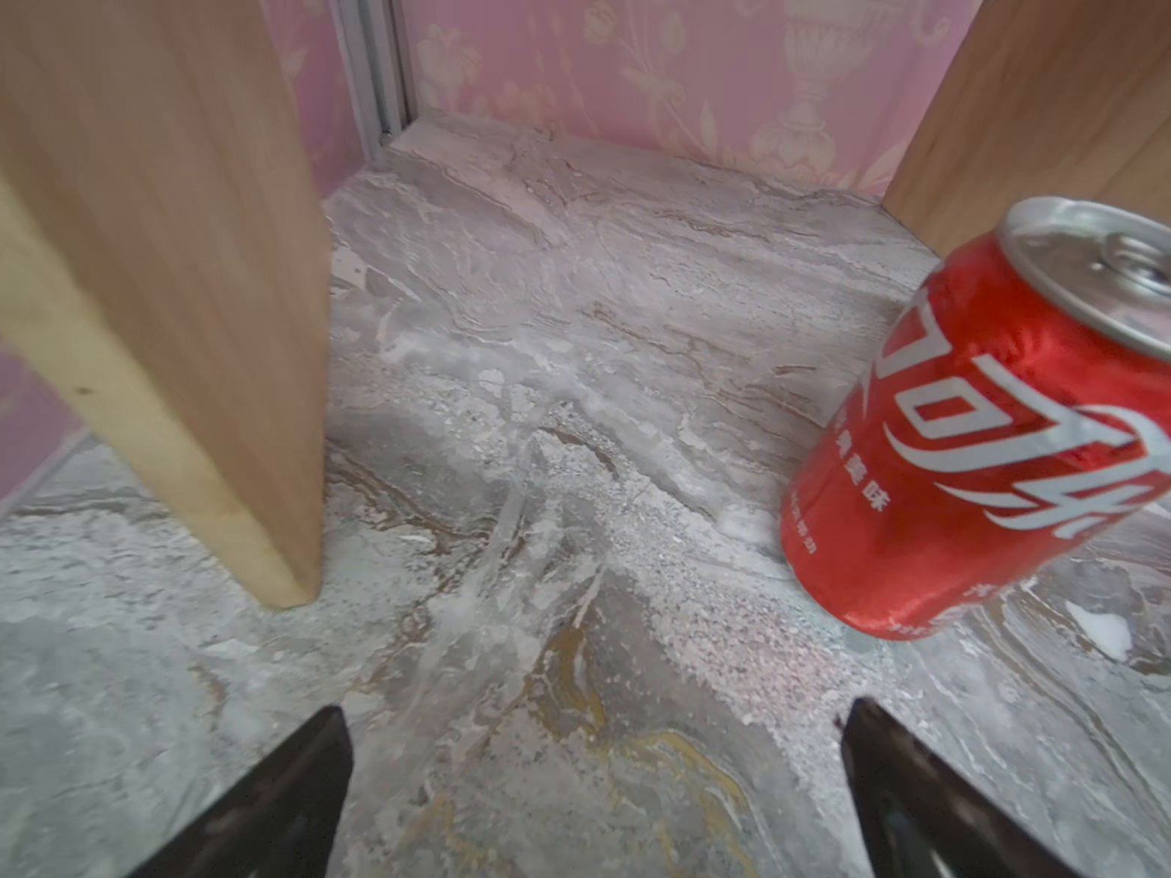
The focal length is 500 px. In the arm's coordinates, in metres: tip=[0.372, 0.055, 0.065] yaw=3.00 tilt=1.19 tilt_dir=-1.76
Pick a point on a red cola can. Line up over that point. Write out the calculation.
Red cola can: at (1070, 368)
Where the gripper would land: (573, 781)
Error right in the picture: about 0.080 m
Error up in the picture: about 0.046 m
Picture right, in the arm's axes = (cos(yaw), sin(yaw)) = (cos(3.00), sin(3.00)) = (-0.990, 0.141)
Picture up, in the arm's axes = (-sin(yaw), cos(yaw)) = (-0.141, -0.990)
Move = error right * picture right + error up * picture up = 0.080 * (-0.990, 0.141) + 0.046 * (-0.141, -0.990) = (-0.086, -0.034) m
New position = tip + move = (0.372, 0.055) + (-0.086, -0.034) = (0.286, 0.021) m
Length of the move = sqrt((-0.086)^2 + (-0.034)^2) = 0.092 m
Already lined up (within 0.02 m)? 0.092 >= 0.02, so no
